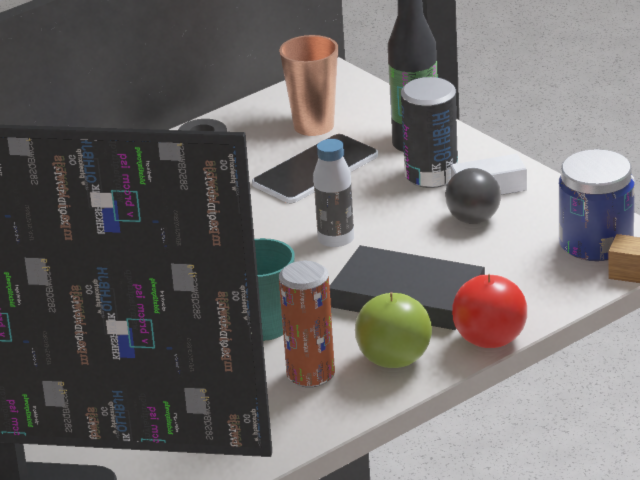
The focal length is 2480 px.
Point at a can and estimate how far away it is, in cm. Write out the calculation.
Pixel: (429, 131)
Endpoints: (427, 77), (432, 187)
Size in the image = √((432 − 427)² + (187 − 77)²) = 110 px
Physical size ≈ 13.4 cm
Depth = focal length × physical size ÷ size in the image = 2480 × 13.4 ÷ 110 = 302.1 cm
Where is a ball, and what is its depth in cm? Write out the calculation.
Pixel: (473, 195)
Endpoints: (445, 196), (500, 196)
Size in the image = 500 − 445 = 55 px
Physical size ≈ 6.5 cm
Depth = focal length × physical size ÷ size in the image = 2480 × 6.5 ÷ 55 = 293.1 cm
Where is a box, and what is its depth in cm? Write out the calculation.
Pixel: (402, 278)
Endpoints: (337, 275), (455, 295)
Size in the image = √((455 − 337)² + (295 − 275)²) = 120 px
Physical size ≈ 14.2 cm
Depth = focal length × physical size ÷ size in the image = 2480 × 14.2 ÷ 120 = 293.5 cm
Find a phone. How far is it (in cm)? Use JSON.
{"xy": [300, 168], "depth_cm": 307.0}
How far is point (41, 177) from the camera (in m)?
2.286
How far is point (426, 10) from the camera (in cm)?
395.1
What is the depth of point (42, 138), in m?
2.263
